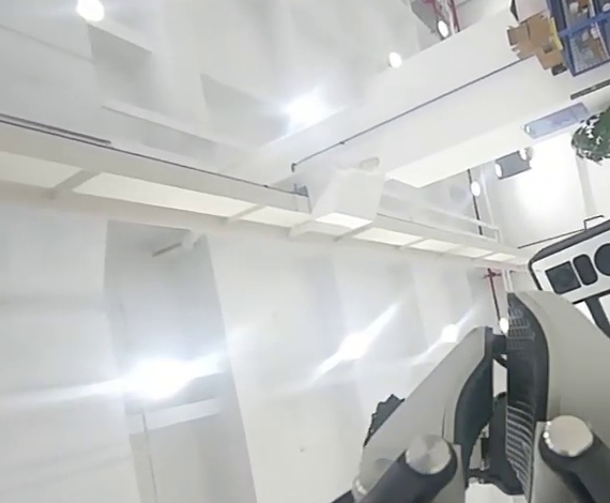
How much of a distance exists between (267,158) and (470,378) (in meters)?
5.865

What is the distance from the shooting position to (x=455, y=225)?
7.195 meters

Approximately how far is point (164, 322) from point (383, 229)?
2.548 metres

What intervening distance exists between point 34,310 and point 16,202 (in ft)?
2.703

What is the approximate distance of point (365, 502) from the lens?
0.079m

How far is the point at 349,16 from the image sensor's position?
677.8cm

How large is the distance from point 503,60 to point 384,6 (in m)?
2.126

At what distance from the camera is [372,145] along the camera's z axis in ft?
20.223

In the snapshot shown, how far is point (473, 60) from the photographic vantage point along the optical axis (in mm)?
5466

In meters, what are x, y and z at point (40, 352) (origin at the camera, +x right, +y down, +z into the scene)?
(-1.832, 0.832, 4.578)

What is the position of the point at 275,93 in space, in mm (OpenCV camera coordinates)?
(-192, -1632, 5871)

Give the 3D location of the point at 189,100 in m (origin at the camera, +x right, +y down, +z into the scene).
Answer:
(-0.862, -1.281, 5.181)

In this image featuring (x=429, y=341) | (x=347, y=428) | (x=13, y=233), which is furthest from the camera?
(x=429, y=341)

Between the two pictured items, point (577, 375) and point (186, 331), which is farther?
point (186, 331)

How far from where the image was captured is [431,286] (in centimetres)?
686.3

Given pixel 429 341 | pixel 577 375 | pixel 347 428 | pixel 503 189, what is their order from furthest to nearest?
pixel 503 189, pixel 429 341, pixel 347 428, pixel 577 375

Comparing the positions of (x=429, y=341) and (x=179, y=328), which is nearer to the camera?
(x=179, y=328)

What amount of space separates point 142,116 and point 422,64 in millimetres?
2944

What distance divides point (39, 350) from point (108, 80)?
220.2cm

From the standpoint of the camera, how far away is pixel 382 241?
257.63 inches

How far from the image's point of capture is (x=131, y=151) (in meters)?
4.983

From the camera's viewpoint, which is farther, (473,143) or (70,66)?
(473,143)

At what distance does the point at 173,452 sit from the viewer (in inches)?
180.27
